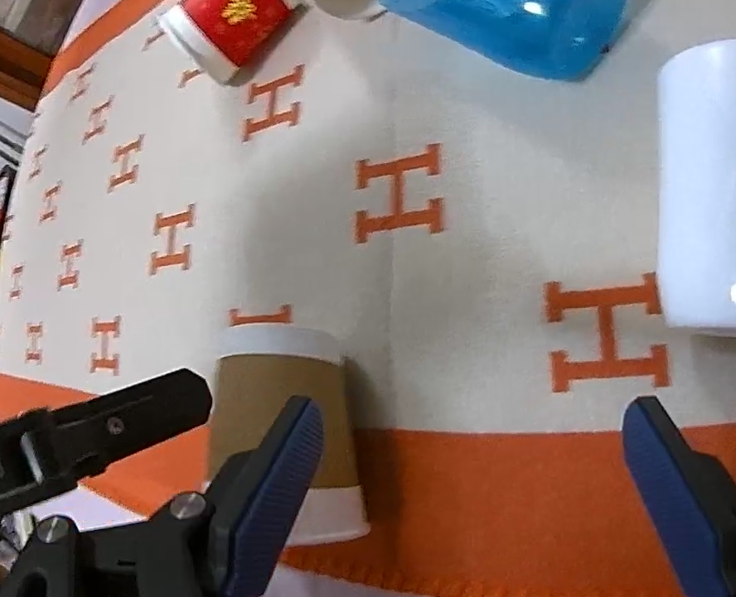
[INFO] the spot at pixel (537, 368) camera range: 184 mm.
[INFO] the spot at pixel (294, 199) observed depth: 264 mm.
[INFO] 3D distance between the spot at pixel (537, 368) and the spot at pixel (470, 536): 75 mm.
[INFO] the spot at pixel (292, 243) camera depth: 259 mm.
